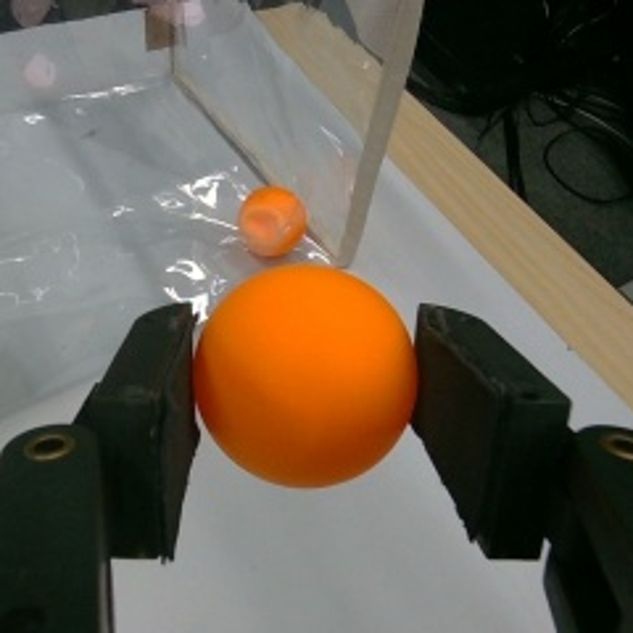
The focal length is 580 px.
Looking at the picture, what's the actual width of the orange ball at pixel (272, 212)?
3.9 cm or so.
